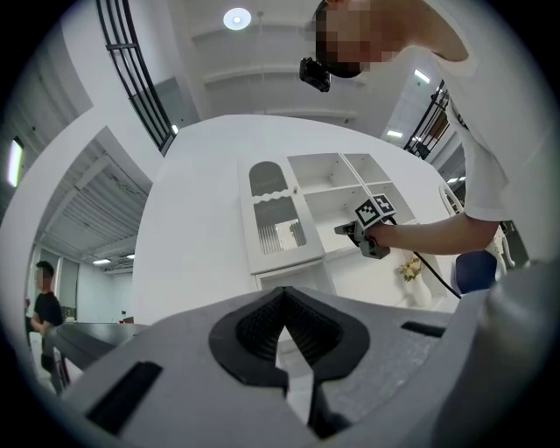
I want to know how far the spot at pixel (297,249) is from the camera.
approximately 50.4 centimetres
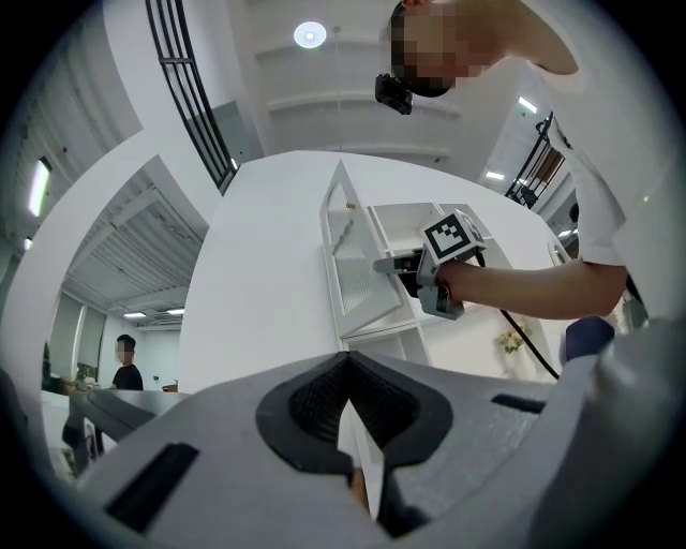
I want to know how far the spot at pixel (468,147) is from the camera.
approximately 387.9 centimetres
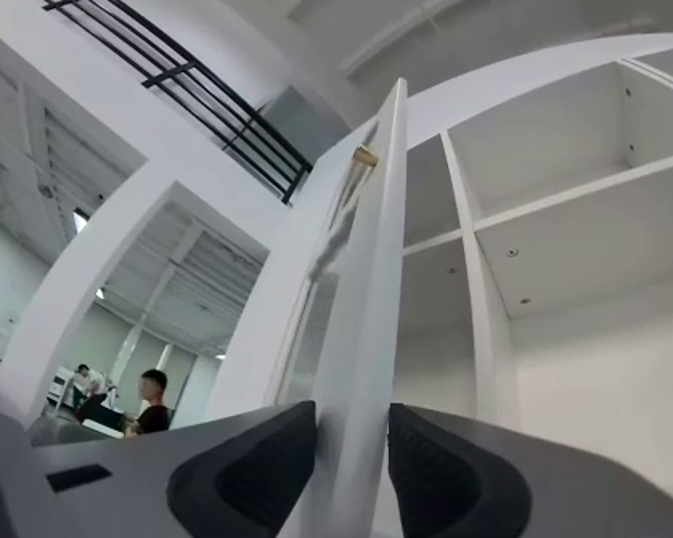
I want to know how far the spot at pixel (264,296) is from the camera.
approximately 128.2 centimetres
